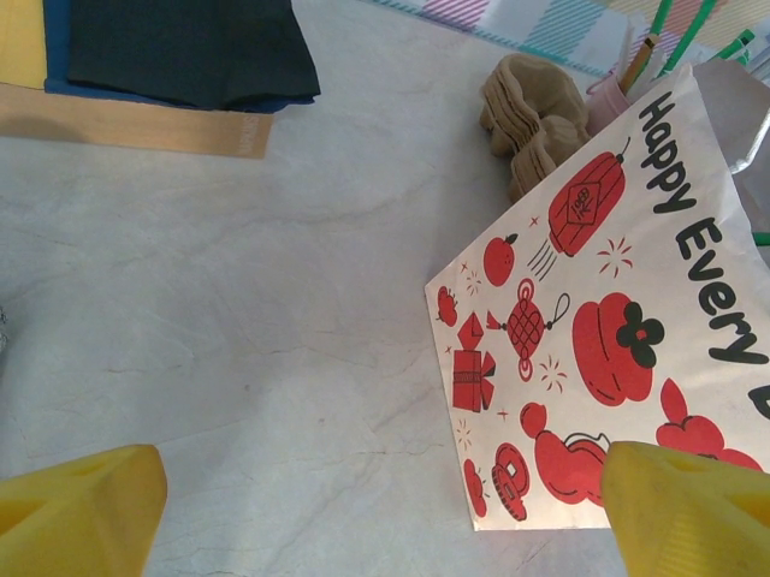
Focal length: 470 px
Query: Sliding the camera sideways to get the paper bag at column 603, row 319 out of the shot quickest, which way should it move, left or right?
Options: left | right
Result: left
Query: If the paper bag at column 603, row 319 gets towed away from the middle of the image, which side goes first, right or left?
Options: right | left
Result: right
